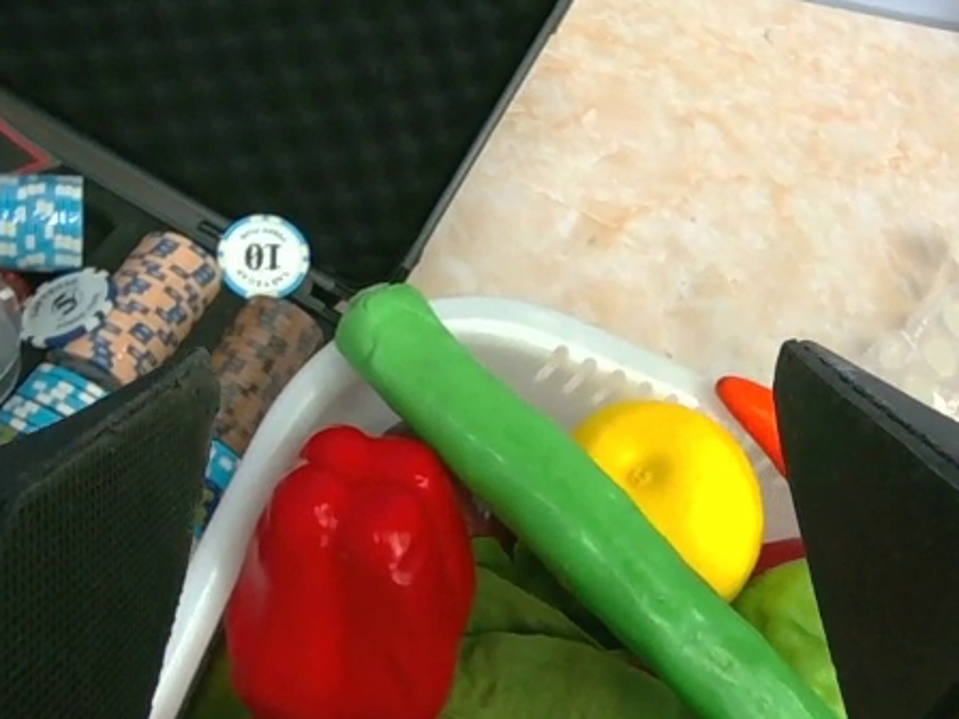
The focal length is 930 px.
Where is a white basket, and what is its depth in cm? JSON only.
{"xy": [557, 360], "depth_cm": 33.8}
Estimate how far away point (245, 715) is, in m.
0.269
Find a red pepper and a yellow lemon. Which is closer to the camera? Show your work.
Red pepper: pixel (349, 602), depth ≈ 24.6 cm
Yellow lemon: pixel (658, 446), depth ≈ 30.1 cm
Depths: 24.6 < 30.1
Answer: red pepper
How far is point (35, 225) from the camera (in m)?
0.359
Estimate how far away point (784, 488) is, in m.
0.346
